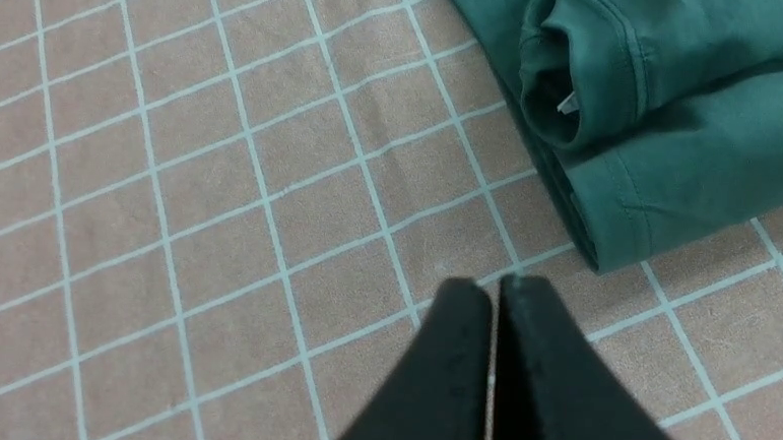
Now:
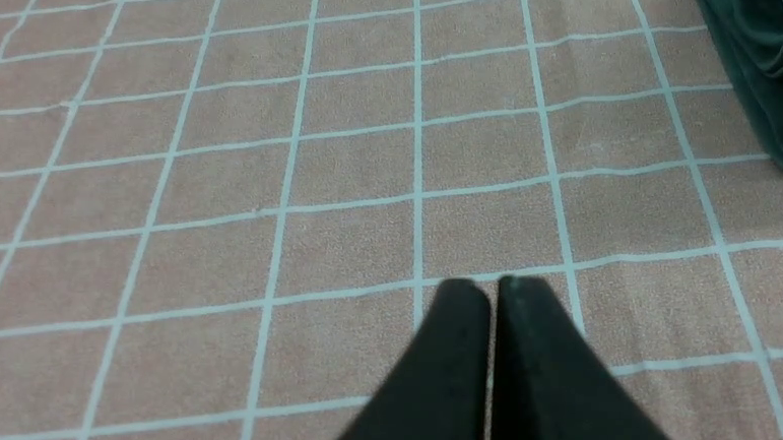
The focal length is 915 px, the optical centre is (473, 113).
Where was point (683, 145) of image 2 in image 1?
[509, 248]
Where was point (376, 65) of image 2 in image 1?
[228, 211]
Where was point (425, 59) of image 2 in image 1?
[271, 194]
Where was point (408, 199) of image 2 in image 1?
[297, 362]
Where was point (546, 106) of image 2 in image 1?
[389, 227]
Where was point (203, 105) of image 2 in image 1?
[84, 296]
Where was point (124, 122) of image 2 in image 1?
[18, 333]
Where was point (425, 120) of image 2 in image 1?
[289, 268]
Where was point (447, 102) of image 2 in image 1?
[303, 242]
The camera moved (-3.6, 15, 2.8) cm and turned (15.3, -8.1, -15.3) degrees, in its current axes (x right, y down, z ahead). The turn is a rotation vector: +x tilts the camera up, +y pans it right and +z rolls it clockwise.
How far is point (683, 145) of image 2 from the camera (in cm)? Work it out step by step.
Same point in image 1: (509, 248)
Lens distortion: small
Corrected for the turn = (509, 248) rotated by (-15.3, 8.1, 15.3) degrees = (572, 539)
Parallax in y = 539 - 145 = 394 px
Pixels from centre = 539 - 113 = 426 px
Depth = (focal length × move down - pixels from centre × move ahead) / parallax = (915 × 15 - 426 × 2.8) / 394 = (13725 - 1192.8) / 394 = 12532.2 / 394 = 31.8 cm
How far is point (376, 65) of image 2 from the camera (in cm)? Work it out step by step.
Same point in image 1: (228, 211)
Lens distortion: small
Corrected for the turn = (228, 211) rotated by (-15.3, 8.1, 15.3) degrees = (301, 407)
Parallax in y = 407 - 65 = 342 px
Pixels from centre = 407 - 113 = 294 px
Depth = (focal length × move down - pixels from centre × move ahead) / parallax = (915 × 15 - 294 × 2.8) / 342 = (13725 - 823.2) / 342 = 12901.8 / 342 = 37.7 cm
